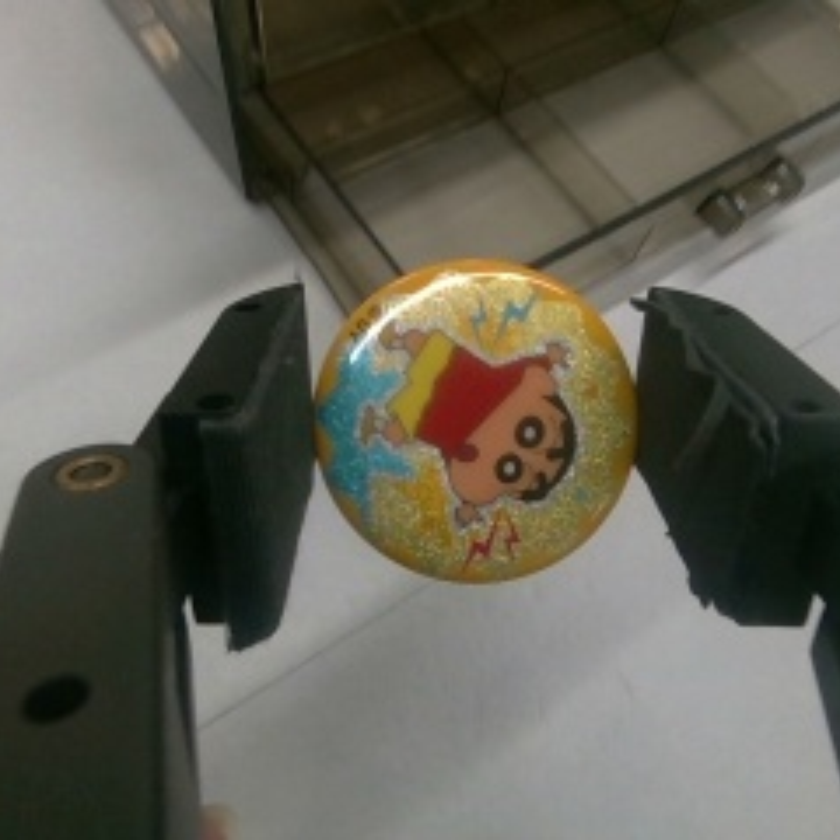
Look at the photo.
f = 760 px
Would the round badge at (477, 386) go between two walls 3 in apart? Answer yes or no. -> yes
What is the distance between the camera and the drawer box at (565, 134)? No need to be exact. -> 9 in
At what distance from the camera does the round badge at (477, 386) appear? No need to be exact. -> 4 in
